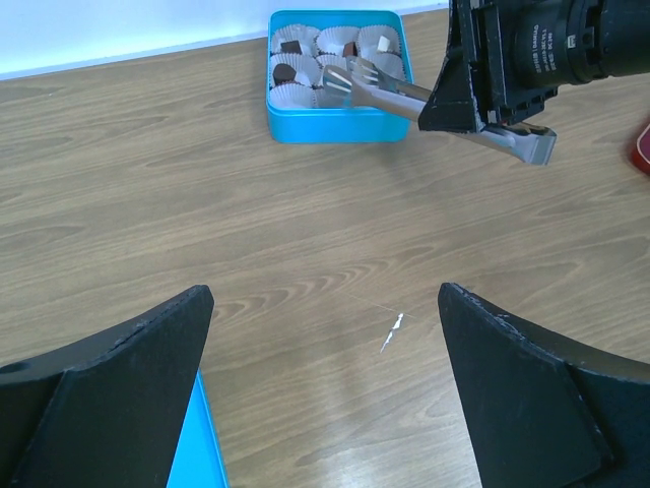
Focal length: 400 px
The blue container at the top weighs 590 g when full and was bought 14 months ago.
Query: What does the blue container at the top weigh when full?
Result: 590 g
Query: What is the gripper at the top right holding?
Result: It is holding a pair of metal tongs.
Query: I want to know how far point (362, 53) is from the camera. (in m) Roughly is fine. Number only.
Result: 0.56
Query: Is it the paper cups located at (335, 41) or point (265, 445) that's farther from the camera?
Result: paper cups located at (335, 41)
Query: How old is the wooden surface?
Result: I can't tell its age from the photo.
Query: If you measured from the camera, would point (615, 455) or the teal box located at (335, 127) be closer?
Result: point (615, 455)
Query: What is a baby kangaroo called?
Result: A joey
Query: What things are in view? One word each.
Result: Tongs, box, cups, table, grippers
